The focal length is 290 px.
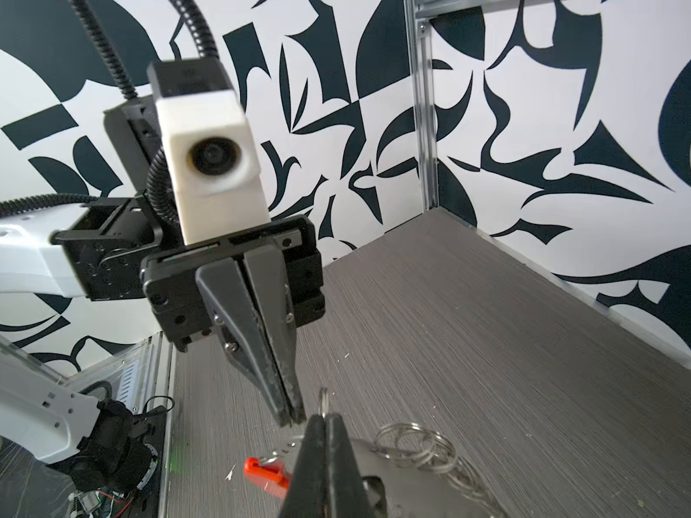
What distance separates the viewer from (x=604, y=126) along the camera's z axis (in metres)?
0.402

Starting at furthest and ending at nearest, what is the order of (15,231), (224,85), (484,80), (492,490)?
1. (484,80)
2. (492,490)
3. (15,231)
4. (224,85)

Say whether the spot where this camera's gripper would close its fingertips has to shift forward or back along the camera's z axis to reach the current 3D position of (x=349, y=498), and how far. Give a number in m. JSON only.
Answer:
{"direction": "back", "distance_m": 0.034}

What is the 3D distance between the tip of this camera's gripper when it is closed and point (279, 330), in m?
0.052

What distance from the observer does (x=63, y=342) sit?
24.10 inches

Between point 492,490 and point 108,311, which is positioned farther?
point 108,311

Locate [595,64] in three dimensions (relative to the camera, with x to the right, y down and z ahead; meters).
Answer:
(0.309, -0.226, 0.382)

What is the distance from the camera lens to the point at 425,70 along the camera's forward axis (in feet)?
2.075

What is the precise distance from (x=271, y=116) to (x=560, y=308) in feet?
1.991

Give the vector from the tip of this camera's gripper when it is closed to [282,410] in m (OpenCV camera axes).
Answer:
(-0.019, 0.007, 0.024)

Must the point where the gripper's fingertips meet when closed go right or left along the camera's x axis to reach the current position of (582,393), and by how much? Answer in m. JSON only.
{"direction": "right", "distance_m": 0.315}

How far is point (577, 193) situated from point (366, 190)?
416 millimetres

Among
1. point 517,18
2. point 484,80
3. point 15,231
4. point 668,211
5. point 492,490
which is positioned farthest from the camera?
point 484,80

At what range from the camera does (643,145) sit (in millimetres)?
376

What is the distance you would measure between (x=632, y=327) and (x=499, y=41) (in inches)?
17.79

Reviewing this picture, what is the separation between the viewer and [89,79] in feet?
1.432

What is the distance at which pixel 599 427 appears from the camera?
36.5 centimetres

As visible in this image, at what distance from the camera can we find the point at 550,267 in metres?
0.564

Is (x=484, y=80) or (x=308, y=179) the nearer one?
(x=484, y=80)

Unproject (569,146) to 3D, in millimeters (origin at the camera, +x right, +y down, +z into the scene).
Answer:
(330, -155, 450)

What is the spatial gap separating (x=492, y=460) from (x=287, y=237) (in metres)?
0.376

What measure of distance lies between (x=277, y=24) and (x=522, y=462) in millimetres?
714

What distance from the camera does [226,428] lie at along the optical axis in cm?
47.2

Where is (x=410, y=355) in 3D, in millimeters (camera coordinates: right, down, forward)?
(106, 151, 490)

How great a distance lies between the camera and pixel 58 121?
0.443m

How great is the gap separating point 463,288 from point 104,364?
830 millimetres
